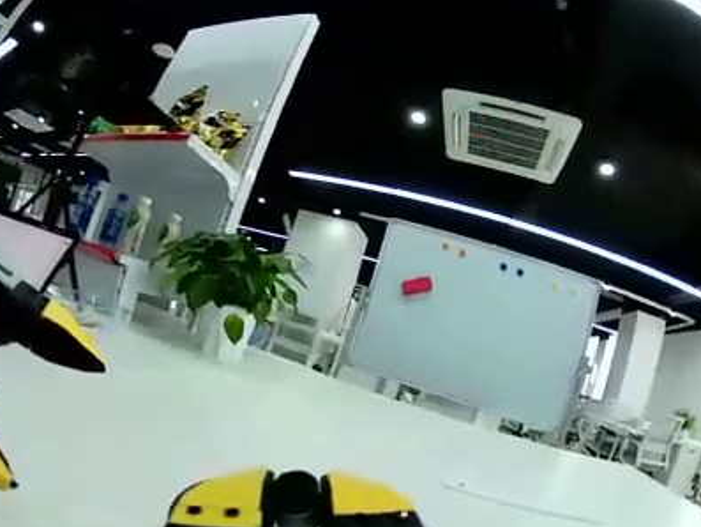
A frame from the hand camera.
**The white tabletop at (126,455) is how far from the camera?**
Looks like 25.6 cm.

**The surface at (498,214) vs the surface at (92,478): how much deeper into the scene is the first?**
Close to 392.2 cm.

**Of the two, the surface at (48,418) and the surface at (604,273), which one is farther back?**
That's the surface at (604,273).

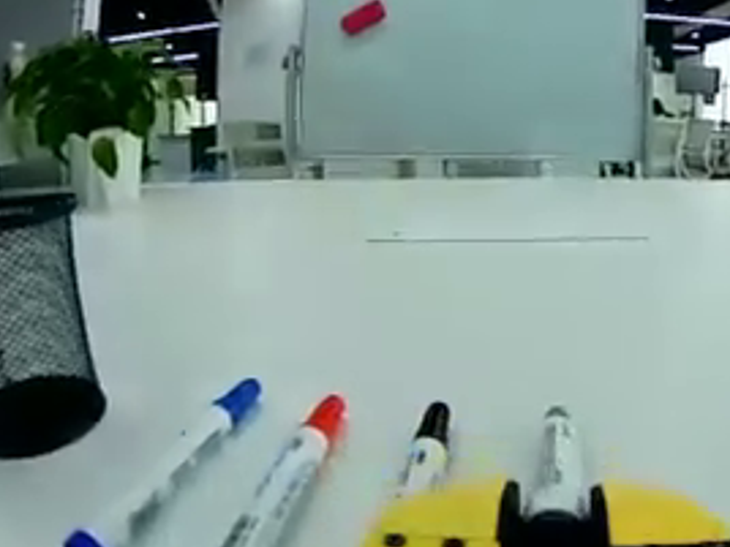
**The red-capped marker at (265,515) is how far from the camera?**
Looks like 16.0 cm.

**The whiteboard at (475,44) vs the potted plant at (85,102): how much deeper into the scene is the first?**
Close to 43.6 cm.

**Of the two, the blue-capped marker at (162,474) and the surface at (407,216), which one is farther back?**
That's the surface at (407,216).

